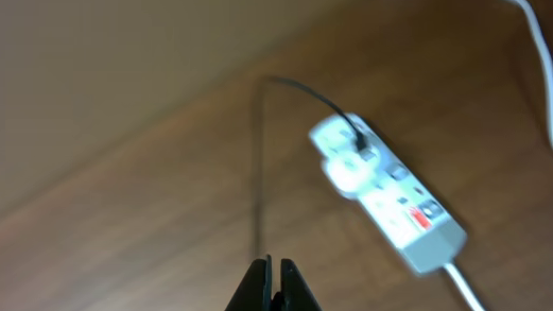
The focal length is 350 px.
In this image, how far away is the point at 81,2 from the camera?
1.272 ft

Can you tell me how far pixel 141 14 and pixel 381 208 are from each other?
37.4 centimetres

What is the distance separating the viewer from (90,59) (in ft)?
1.457

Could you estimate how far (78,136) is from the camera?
1.727 feet

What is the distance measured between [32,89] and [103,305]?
297 millimetres

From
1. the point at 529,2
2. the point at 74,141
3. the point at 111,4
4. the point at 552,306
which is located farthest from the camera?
the point at 74,141

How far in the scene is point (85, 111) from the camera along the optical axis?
0.501m

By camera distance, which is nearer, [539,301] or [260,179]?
[539,301]

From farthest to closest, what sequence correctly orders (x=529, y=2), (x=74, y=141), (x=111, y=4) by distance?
(x=74, y=141) > (x=529, y=2) > (x=111, y=4)

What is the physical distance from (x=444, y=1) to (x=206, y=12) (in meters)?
0.349

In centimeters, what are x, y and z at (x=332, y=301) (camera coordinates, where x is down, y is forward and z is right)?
(15.8, 37.4, 6.1)

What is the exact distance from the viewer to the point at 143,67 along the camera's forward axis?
48.6cm

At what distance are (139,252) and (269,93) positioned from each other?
0.293m

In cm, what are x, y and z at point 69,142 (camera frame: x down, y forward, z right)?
(-2.0, 53.0, -32.2)

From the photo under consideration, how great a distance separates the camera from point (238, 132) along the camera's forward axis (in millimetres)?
513

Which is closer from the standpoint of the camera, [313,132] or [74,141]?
[313,132]

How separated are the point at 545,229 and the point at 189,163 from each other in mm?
437

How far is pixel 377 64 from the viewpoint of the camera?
492mm

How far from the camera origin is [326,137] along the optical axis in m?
0.434

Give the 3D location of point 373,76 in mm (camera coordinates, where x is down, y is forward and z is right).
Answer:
(-111, 485, 137)

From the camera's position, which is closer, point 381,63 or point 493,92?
point 493,92

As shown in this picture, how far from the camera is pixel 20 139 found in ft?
1.600

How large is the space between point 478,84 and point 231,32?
0.342m
